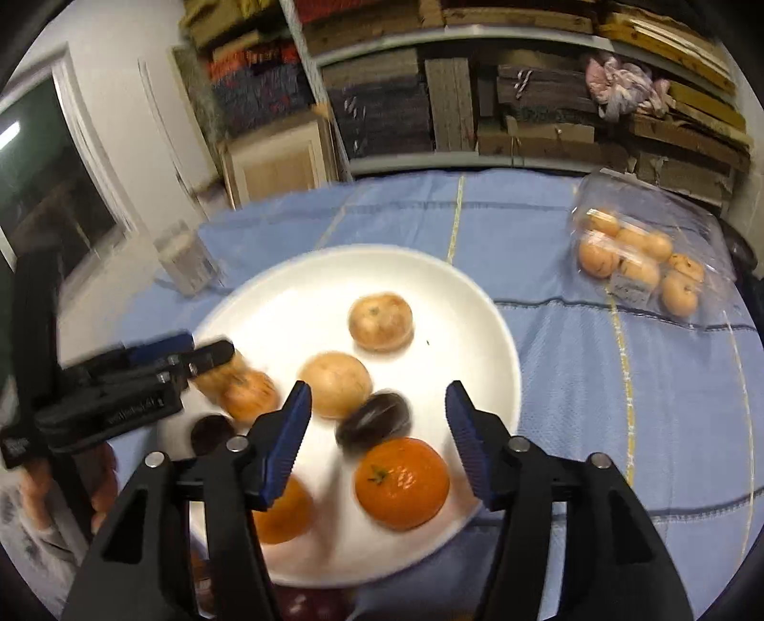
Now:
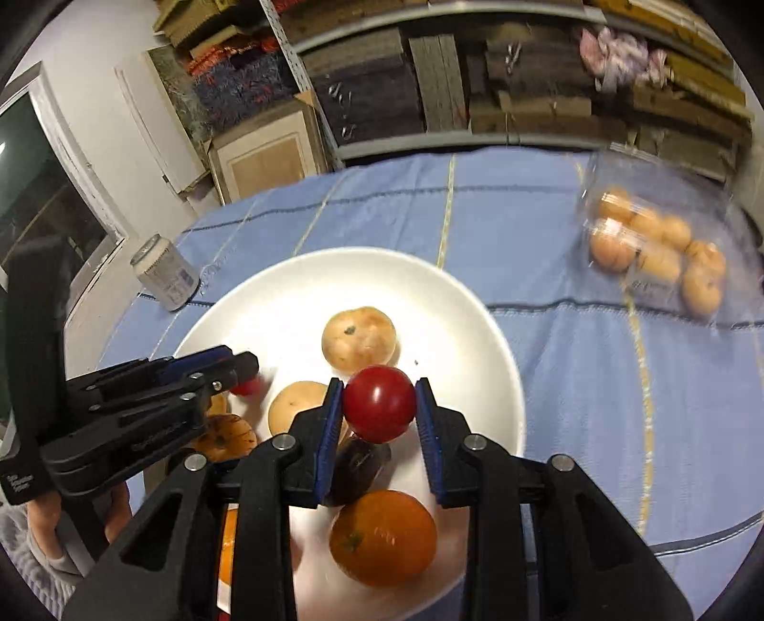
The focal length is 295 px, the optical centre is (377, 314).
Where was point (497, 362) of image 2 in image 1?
[497, 338]
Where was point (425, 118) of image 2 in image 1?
[434, 137]
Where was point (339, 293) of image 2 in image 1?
[360, 284]
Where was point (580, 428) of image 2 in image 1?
[568, 402]
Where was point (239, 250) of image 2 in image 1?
[260, 246]
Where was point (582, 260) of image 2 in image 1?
[572, 267]
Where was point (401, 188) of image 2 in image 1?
[414, 201]
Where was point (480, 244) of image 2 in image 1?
[483, 252]
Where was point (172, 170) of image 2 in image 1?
[185, 170]
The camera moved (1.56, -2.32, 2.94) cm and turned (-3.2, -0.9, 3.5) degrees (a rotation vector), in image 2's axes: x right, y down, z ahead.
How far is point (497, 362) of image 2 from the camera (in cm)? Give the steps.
Match in image 1: (497, 338)
Lens distortion: too large to triangulate
Depth: about 13.6 cm
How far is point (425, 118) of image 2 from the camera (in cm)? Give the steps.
Match in image 1: (434, 137)
Lens distortion: too large to triangulate
Depth: about 92.8 cm
